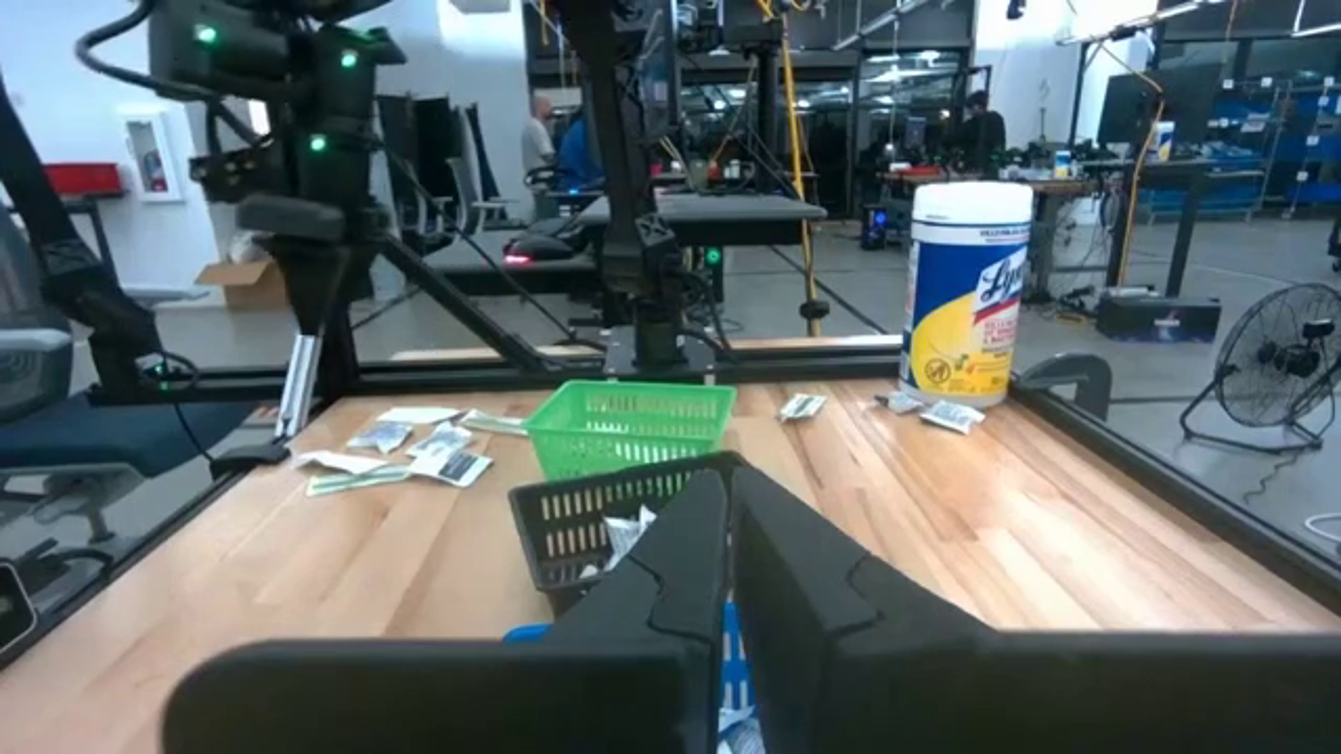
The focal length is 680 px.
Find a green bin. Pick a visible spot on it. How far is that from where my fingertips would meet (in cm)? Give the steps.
Where the fingertips would meet: at (734, 495), depth: about 10.9 cm
Green bin: at (608, 411), depth: about 61.2 cm
Ahead = object depth - fingertip depth = 61.2 - 10.9 = 50.3 cm
Right of the fingertips: about -6.4 cm
Down from the fingertips: about 1.0 cm
Straight-line distance = sqrt(ahead^2 + right^2 + down^2) = sqrt(50.3^2 + (-6.4)^2 + 1.0^2) = 50.7 cm
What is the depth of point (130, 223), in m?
3.83
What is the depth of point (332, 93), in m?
0.47
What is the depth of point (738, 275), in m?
3.96
